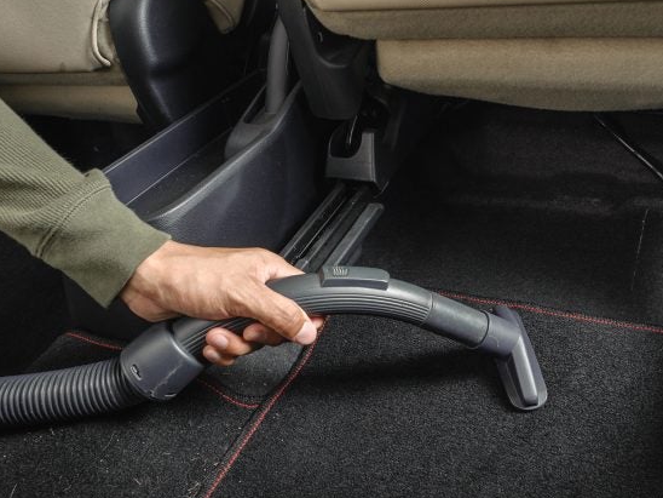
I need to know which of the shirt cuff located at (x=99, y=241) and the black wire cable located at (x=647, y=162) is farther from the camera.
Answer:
The black wire cable.
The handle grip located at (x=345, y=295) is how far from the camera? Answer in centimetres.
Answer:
Around 66 cm.
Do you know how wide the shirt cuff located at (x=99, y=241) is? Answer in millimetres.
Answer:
Around 99 mm.
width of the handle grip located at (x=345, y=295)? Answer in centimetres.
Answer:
Around 4 cm.
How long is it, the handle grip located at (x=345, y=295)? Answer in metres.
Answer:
Around 0.34 m.
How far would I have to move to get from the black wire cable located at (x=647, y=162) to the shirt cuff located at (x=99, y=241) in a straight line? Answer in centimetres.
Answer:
Around 66 cm.
